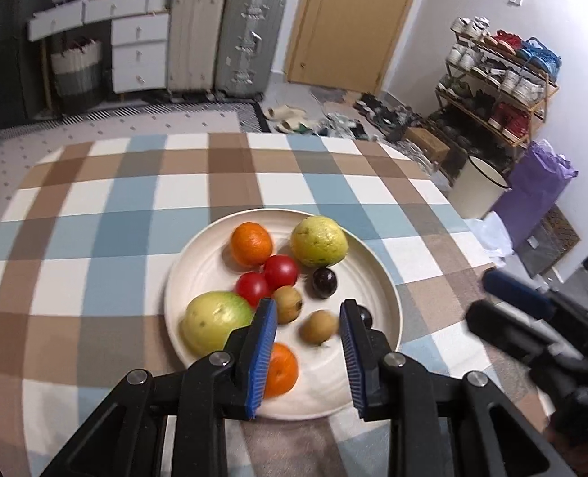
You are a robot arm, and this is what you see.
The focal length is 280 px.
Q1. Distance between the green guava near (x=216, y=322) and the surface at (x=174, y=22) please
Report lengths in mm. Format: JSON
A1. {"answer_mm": 1673}

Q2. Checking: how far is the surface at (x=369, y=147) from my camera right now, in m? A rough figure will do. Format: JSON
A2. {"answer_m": 0.49}

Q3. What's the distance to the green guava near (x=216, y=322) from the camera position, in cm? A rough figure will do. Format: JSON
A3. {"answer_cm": 17}

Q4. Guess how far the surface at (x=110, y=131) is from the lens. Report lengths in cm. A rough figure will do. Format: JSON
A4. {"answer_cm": 118}

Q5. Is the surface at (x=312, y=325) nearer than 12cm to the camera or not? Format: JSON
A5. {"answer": false}

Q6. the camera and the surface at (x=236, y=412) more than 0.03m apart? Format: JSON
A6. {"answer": true}

